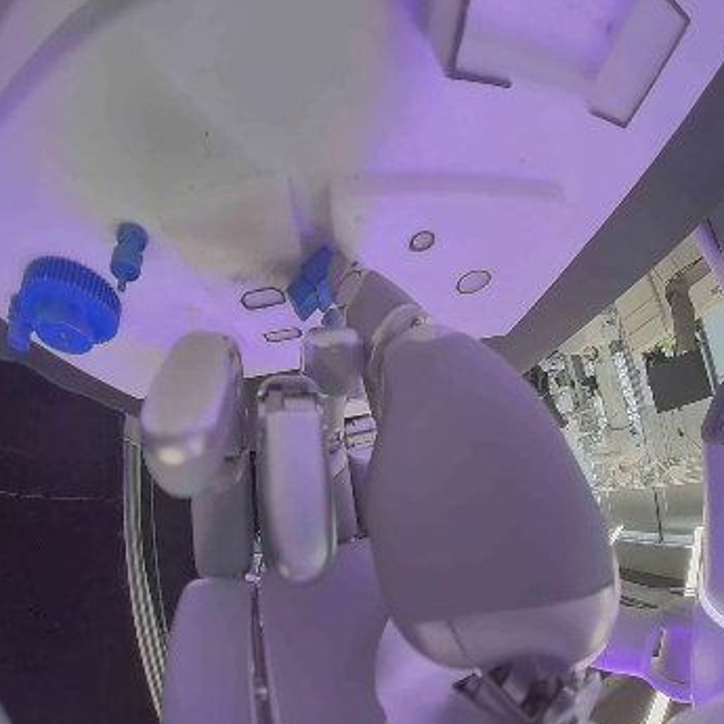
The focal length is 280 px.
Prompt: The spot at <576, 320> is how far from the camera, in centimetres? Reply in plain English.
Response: From where the picture was taken, the spot at <576, 320> is about 26.1 cm away.

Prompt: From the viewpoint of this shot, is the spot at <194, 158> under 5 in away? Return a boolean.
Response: true

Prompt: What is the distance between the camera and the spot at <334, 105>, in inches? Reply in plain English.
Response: From where the picture was taken, the spot at <334, 105> is about 3.0 in away.

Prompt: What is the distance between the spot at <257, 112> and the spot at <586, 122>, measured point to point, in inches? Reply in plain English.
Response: The distance from the spot at <257, 112> to the spot at <586, 122> is 4.9 in.

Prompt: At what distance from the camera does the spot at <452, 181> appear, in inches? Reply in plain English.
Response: The spot at <452, 181> appears at a camera distance of 4.0 in.

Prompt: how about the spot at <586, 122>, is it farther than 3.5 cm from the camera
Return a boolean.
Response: true

